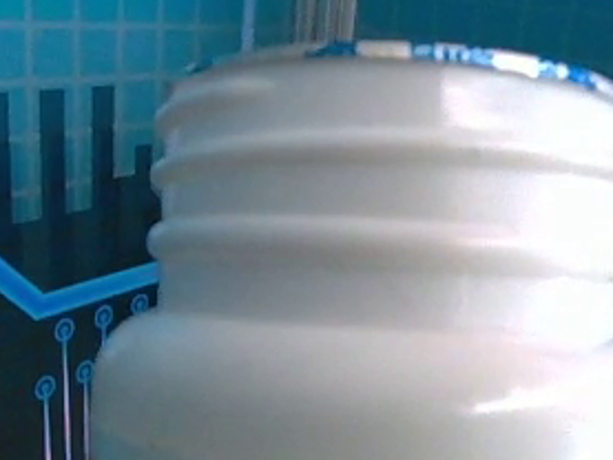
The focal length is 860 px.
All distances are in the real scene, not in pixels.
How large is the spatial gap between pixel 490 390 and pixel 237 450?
15 millimetres

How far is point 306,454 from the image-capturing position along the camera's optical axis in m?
0.05

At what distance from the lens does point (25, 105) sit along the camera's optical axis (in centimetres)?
55.5

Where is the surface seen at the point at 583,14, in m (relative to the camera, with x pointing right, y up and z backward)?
(0.207, 0.161, -0.643)

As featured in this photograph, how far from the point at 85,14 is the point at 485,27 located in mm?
309

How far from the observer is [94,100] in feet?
1.96

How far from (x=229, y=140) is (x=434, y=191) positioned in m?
0.01

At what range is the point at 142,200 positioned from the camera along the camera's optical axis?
2.153 ft

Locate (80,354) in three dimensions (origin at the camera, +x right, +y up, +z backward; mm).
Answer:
(-166, -93, -638)

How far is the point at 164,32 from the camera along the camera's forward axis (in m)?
0.64

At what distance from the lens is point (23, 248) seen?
22.67 inches

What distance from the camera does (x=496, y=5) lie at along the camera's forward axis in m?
0.68

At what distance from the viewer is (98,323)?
25.45 inches

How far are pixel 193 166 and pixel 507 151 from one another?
2.0 cm

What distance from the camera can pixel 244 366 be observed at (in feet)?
0.16

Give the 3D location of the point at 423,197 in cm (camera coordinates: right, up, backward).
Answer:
(0.7, 0.2, -5.0)

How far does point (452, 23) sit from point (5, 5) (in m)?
0.35
